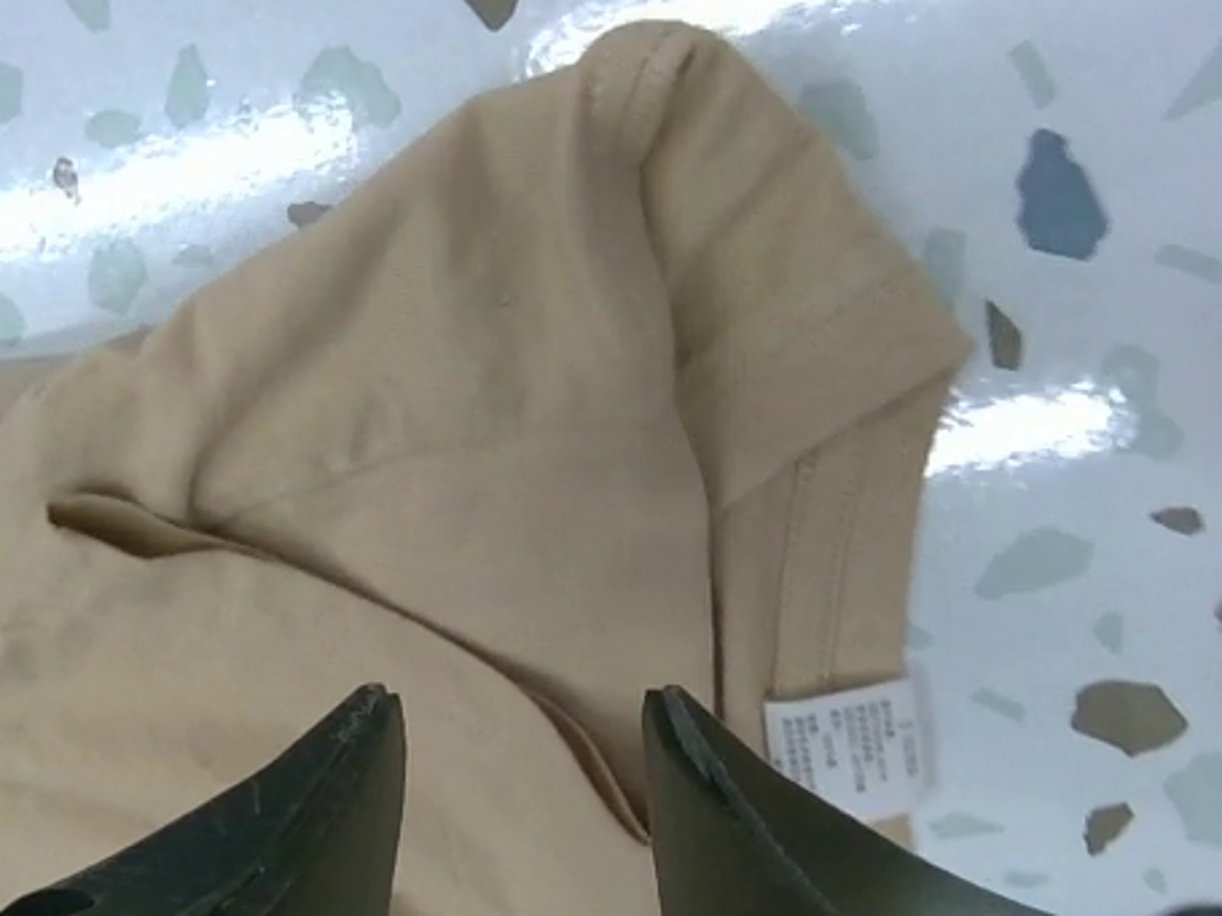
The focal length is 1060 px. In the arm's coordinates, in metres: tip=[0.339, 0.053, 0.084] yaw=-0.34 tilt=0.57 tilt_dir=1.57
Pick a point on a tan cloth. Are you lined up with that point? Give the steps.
Tan cloth: pixel (557, 431)
Spot straight below the gripper: (589, 566)
Error right in the image: about -0.006 m
Error up in the image: about 0.028 m
Image right, in the arm's axes = (cos(yaw), sin(yaw)) = (cos(-0.34), sin(-0.34)) = (0.943, -0.333)
Image up, in the arm's axes = (-sin(yaw), cos(yaw)) = (0.333, 0.943)
Move = error right * image right + error up * image up = -0.006 * (0.943, -0.333) + 0.028 * (0.333, 0.943) = (0.004, 0.028) m
Goal = tip + move = (0.339, 0.053) + (0.004, 0.028) = (0.343, 0.081) m
Length of the move = sqrt(0.004^2 + 0.028^2) = 0.028 m
Lined up (within 0.02 m)? 0.028 >= 0.02, so no
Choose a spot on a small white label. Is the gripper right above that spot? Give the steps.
Small white label: pixel (850, 748)
Spot straight below the gripper: (589, 566)
Error right in the image: about 0.055 m
Error up in the image: about -0.038 m
Image right, in the arm's axes = (cos(yaw), sin(yaw)) = (cos(-0.34), sin(-0.34)) = (0.943, -0.333)
Image up, in the arm's axes = (-sin(yaw), cos(yaw)) = (0.333, 0.943)
Move = error right * image right + error up * image up = 0.055 * (0.943, -0.333) + (-0.038) * (0.333, 0.943) = (0.039, -0.054) m
Goal = tip + move = (0.339, 0.053) + (0.039, -0.054) = (0.378, -0.001) m
Length of the move = sqrt(0.039^2 + (-0.054)^2) = 0.067 m
Lined up (within 0.02 m)? 0.067 >= 0.02, so no
